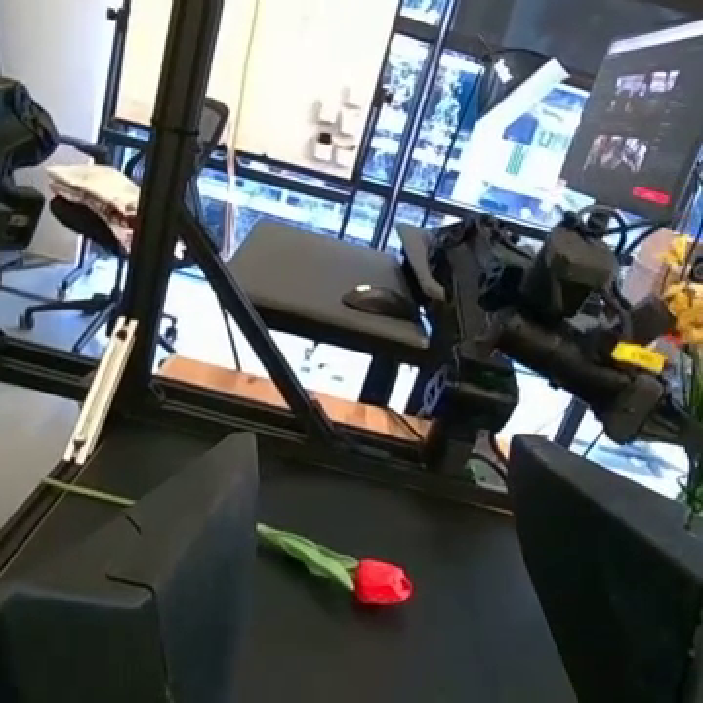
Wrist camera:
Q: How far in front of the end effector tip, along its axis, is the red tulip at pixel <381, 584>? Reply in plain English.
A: Along where the gripper points, the separation between its tips and the red tulip at pixel <381, 584> is 11.9 inches.
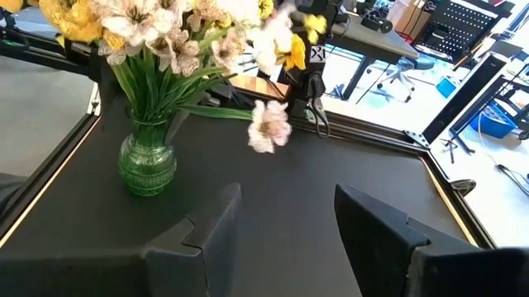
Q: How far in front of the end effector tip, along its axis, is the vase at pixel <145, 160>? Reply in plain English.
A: Along where the gripper points, the separation between its tips and the vase at pixel <145, 160> is 7.7 inches.
